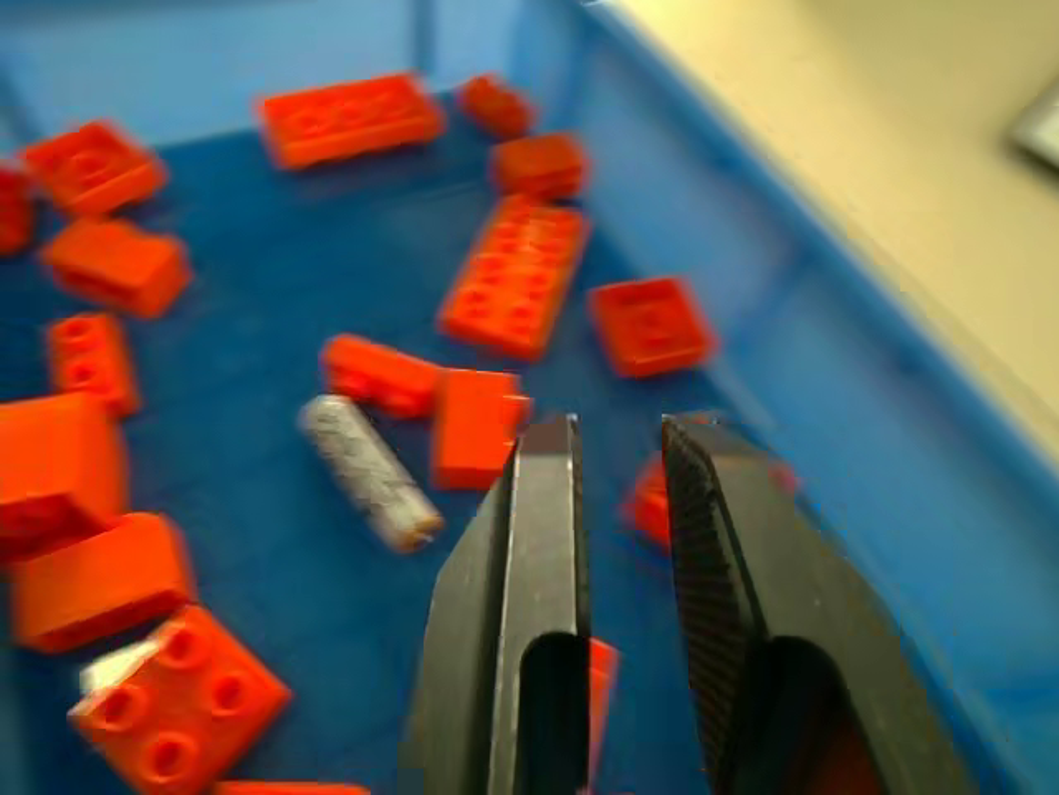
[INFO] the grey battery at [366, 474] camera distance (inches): 6.7
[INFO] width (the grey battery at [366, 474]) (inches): 0.7
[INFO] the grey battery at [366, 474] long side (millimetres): 50
